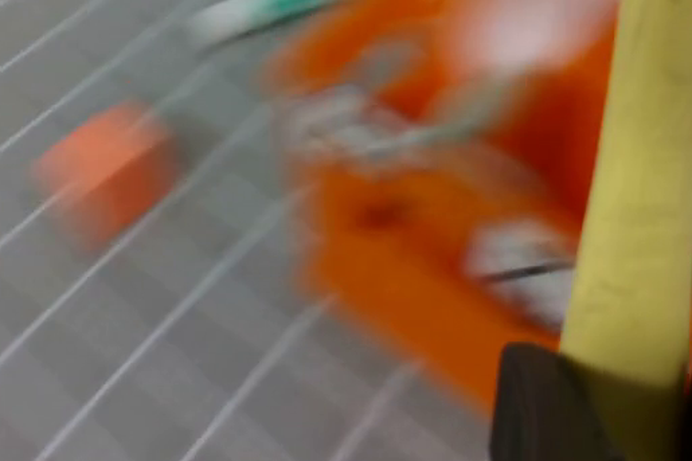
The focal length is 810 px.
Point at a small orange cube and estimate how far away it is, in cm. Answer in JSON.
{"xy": [109, 170], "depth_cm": 37.9}
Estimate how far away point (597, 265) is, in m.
0.114
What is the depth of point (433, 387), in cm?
34.0
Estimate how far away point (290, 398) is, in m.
0.343
